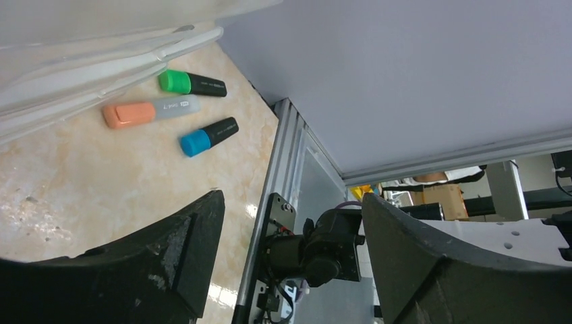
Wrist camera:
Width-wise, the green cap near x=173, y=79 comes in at 3.5 cm.
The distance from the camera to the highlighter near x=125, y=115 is 28.1 cm.
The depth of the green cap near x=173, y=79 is 33.5 cm.
